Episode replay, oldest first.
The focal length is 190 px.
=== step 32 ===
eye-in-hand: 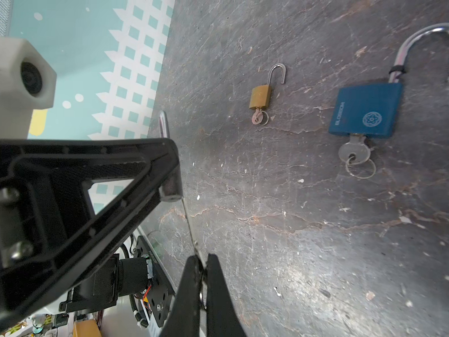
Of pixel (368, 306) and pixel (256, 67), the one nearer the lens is pixel (368, 306).
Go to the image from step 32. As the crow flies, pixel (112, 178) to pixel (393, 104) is 0.197 m.
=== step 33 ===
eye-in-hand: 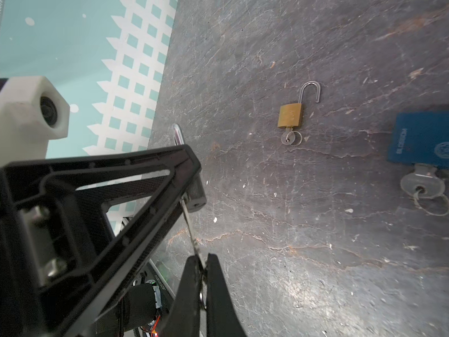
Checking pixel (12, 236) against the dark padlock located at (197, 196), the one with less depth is pixel (12, 236).
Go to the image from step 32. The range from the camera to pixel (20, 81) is 0.095 m.
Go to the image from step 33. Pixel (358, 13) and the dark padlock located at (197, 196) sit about 0.234 m from each other.
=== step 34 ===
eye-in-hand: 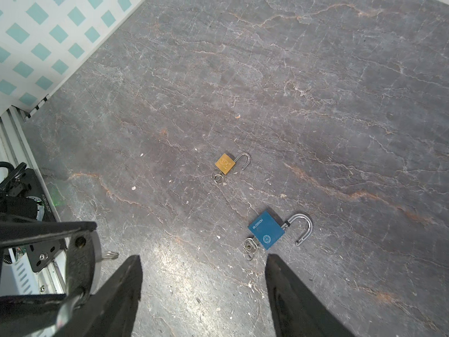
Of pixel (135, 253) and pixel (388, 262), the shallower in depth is pixel (388, 262).
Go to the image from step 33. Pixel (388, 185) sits 0.166 m from the camera.
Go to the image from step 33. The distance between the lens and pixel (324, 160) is 0.200 m.
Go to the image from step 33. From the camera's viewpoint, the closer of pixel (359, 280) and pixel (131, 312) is pixel (359, 280).
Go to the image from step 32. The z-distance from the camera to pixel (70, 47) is 0.466 m.
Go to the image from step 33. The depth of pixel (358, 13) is 0.196 m.
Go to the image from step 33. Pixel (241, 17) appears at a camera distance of 0.316 m.
